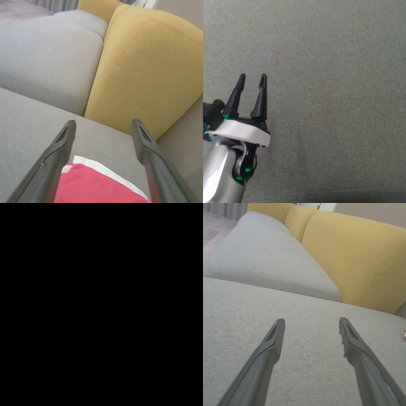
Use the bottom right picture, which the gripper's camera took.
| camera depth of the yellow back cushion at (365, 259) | 60.6 centimeters |
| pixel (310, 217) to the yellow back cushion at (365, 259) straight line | 109.6 centimeters |
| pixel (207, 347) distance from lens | 17.0 centimeters |
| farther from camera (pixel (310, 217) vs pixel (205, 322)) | pixel (310, 217) |
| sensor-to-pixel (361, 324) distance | 34.5 centimeters |
